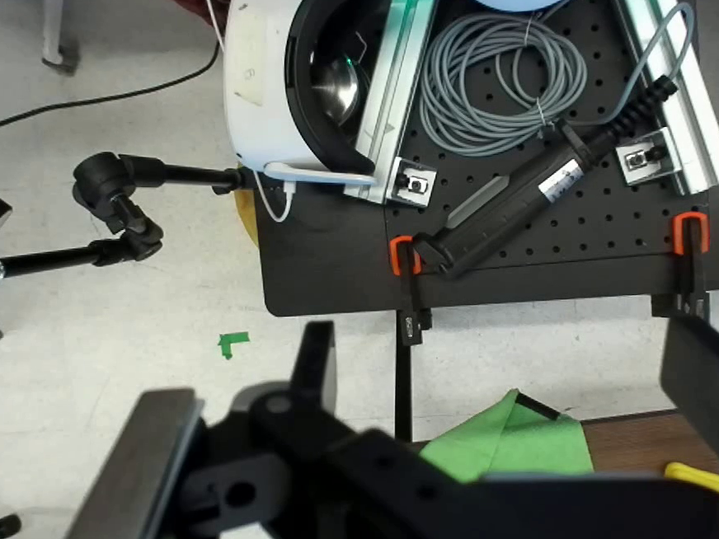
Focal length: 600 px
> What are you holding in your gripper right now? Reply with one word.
Nothing
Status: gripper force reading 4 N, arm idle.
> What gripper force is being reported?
4 N
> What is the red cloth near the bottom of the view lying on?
The cloth is green, and it's on a brown surface.
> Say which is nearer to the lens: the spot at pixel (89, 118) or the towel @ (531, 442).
The towel @ (531, 442)
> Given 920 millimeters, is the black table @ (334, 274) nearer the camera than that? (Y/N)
Y
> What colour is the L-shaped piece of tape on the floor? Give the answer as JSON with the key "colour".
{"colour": "green"}
